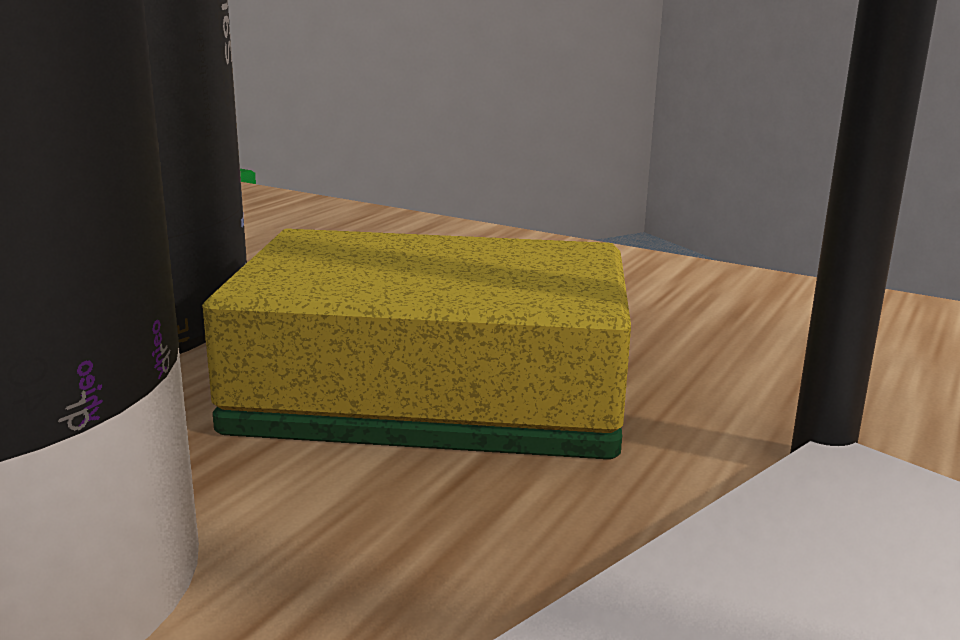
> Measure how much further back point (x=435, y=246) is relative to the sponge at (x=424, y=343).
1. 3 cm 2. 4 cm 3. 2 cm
2
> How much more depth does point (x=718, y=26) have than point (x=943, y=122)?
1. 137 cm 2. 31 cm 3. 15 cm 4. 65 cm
4
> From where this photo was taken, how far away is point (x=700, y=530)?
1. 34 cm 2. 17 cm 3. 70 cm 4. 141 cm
2
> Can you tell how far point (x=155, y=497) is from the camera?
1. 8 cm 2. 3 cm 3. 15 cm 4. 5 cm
3
